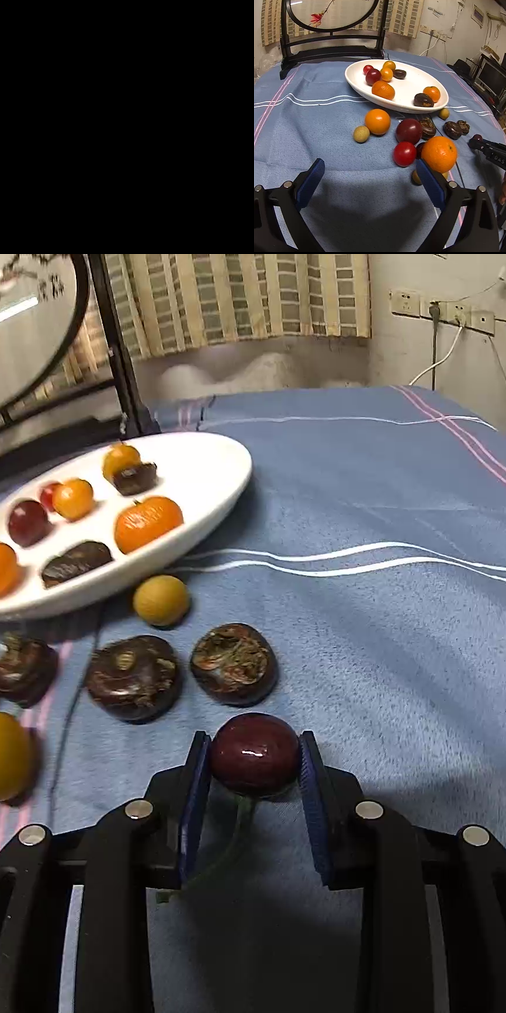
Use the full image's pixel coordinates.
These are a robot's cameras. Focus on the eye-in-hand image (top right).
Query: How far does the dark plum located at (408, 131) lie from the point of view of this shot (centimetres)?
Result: 15.8 cm
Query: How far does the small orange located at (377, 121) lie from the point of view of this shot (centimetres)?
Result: 16.3 cm
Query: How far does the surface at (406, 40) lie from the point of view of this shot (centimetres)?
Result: 90.2 cm
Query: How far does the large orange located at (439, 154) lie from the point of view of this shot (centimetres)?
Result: 11.1 cm
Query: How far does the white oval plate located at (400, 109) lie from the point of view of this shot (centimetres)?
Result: 19.4 cm
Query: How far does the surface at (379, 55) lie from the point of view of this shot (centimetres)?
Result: 35.8 cm
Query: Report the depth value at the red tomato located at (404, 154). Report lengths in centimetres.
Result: 14.0 cm
